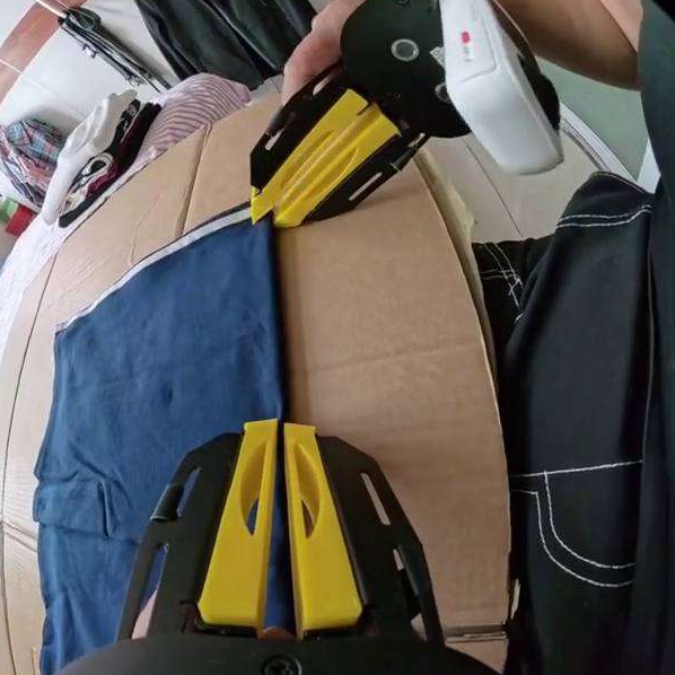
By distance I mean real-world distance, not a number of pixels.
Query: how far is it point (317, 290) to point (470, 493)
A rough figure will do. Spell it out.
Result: ten inches
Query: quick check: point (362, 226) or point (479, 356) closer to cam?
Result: point (479, 356)
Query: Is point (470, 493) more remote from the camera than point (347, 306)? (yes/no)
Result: no
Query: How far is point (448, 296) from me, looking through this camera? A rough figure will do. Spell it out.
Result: twelve inches
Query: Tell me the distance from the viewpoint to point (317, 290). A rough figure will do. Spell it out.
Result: fourteen inches
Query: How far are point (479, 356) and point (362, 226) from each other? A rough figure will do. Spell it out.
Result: eight inches
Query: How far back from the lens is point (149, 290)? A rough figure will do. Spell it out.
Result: seventeen inches
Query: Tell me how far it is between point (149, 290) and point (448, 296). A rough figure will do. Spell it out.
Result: sixteen inches
